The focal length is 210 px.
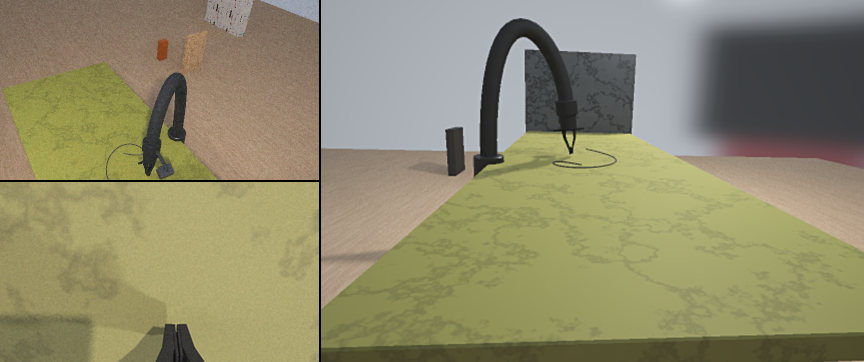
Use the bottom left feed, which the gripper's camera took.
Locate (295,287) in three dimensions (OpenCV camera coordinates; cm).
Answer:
(8.6, 1.0, 13.3)

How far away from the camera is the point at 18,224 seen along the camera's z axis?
0.328 ft

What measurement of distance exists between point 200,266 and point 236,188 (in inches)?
1.76

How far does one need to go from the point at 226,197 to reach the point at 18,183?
101mm

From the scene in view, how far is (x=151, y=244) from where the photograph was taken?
0.11m

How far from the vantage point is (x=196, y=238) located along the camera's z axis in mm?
114

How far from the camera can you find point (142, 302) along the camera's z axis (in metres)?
0.12

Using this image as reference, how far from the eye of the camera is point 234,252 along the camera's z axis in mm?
119

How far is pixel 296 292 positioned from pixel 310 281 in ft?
0.04

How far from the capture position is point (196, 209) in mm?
108

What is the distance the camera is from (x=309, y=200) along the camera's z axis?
0.11 metres

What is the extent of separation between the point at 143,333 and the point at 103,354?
3.0cm

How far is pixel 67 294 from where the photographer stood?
0.12m

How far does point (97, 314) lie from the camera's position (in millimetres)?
124

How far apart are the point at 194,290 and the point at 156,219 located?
48mm

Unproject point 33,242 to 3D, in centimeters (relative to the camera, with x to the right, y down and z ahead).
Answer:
(-6.5, -1.5, 10.4)

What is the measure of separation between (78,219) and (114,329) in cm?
6.9

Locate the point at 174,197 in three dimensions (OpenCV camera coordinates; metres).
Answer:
(0.008, -0.037, 0.105)
